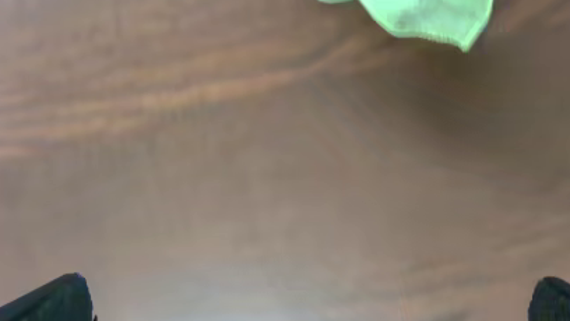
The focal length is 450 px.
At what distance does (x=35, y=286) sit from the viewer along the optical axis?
0.346 metres

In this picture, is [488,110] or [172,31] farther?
[172,31]

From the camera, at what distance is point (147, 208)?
0.343 metres

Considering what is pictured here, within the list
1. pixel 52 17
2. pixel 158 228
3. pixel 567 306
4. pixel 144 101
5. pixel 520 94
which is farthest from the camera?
pixel 52 17

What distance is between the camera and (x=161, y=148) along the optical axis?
35.1cm

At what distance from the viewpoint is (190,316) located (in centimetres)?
31.8

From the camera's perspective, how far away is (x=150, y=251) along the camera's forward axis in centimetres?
33.5

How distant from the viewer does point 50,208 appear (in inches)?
14.11

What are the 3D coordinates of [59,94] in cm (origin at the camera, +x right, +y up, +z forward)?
(-18.7, 5.5, 38.1)

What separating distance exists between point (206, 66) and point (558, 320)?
31.7 cm

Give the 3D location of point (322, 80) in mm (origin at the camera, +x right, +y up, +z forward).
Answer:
(28, 60, 337)

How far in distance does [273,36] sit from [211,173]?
11.7 cm

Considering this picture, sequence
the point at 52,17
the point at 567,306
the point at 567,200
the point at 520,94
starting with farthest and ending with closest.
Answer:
the point at 52,17 → the point at 520,94 → the point at 567,200 → the point at 567,306

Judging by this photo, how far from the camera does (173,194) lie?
1.118 ft

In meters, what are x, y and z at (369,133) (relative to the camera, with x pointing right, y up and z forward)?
(0.061, 0.020, 0.321)

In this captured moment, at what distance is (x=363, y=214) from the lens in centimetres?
30.9

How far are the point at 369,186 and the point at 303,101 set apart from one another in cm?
8.0

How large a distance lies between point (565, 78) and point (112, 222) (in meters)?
0.341

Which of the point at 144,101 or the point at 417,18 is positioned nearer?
the point at 417,18

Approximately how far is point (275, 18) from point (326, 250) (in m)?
0.183

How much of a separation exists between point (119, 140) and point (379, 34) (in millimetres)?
217

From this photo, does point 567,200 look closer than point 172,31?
Yes

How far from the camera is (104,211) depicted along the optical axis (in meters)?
0.349
